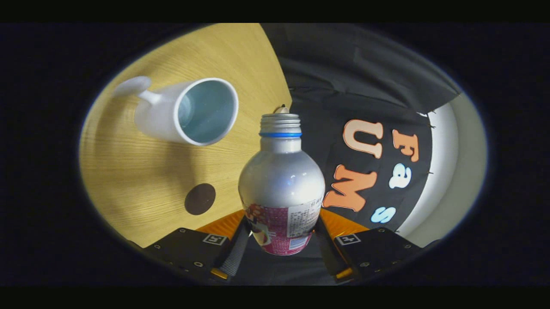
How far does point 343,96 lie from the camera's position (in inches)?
32.70

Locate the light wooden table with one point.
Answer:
(129,172)

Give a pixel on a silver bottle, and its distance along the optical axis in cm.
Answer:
(282, 180), 8.8 cm

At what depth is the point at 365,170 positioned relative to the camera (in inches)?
29.60

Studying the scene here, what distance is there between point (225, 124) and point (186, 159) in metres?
0.124

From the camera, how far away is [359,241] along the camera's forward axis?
0.063 meters

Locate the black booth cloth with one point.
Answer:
(343, 86)

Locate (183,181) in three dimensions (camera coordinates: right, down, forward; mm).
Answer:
(-177, 52, 207)

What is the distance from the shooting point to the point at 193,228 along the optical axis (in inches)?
9.26

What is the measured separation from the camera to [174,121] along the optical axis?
0.291ft

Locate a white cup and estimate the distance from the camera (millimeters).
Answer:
(189, 112), 168 millimeters

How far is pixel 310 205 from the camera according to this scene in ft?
0.310

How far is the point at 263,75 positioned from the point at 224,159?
1.172 feet

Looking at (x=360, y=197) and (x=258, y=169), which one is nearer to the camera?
(x=258, y=169)

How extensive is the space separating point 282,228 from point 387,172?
960mm

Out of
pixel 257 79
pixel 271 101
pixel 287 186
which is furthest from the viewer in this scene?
pixel 271 101

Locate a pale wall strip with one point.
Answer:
(446, 172)

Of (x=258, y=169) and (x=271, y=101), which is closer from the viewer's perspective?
(x=258, y=169)

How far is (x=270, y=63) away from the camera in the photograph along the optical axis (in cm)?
42.6

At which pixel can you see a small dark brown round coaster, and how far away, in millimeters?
(200, 199), 263 millimeters

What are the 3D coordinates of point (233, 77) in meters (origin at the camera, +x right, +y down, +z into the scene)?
(-0.107, -0.215, 0.263)

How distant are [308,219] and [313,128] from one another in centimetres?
85.4

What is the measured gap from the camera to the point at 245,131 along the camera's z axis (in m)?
0.426
